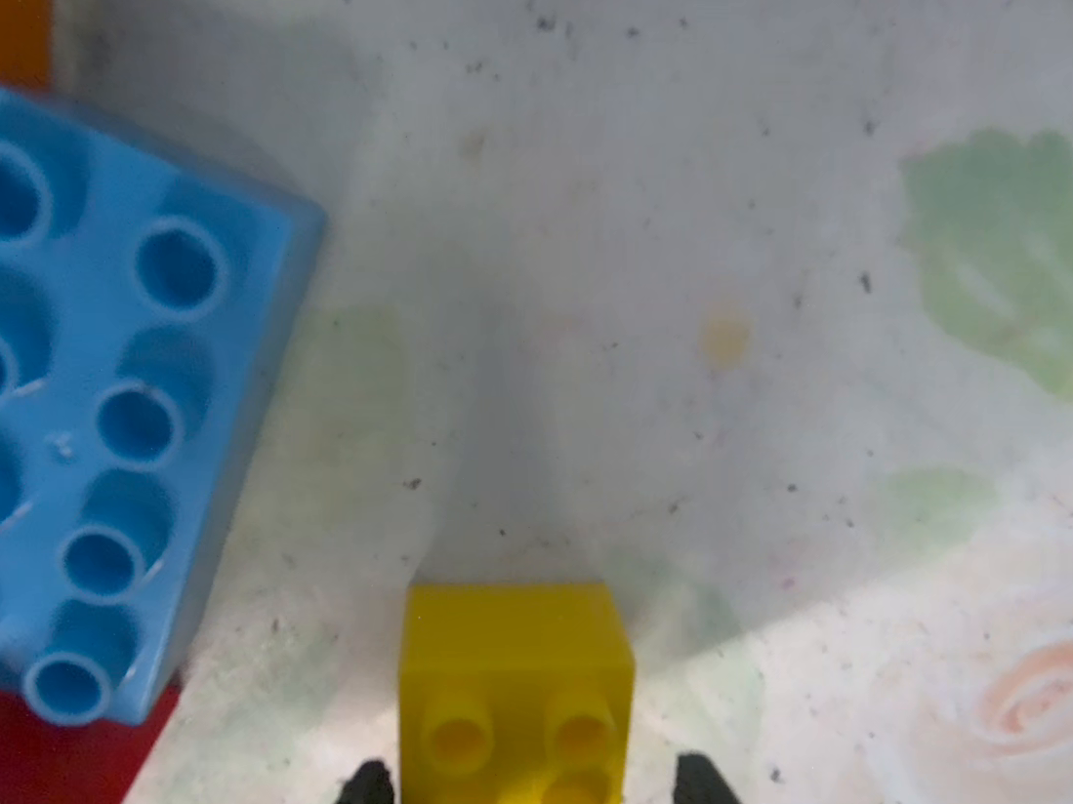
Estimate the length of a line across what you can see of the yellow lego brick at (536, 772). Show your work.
Physical size ~ 2.9 cm
Edge pixels: (400, 772), (623, 772)
Size in pixels = 623 - 400 = 223 px
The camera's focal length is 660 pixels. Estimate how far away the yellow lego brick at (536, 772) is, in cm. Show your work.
Depth = focal length * physical size / size in pixels = 660 * 2.9 / 223 = 8.6 cm
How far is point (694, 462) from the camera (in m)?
0.103
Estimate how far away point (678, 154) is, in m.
0.089
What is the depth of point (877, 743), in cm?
12.3
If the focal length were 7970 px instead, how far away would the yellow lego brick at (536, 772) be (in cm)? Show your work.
Depth = focal length * physical size / size in pixels = 7970 * 2.9 / 223 = 103.6 cm
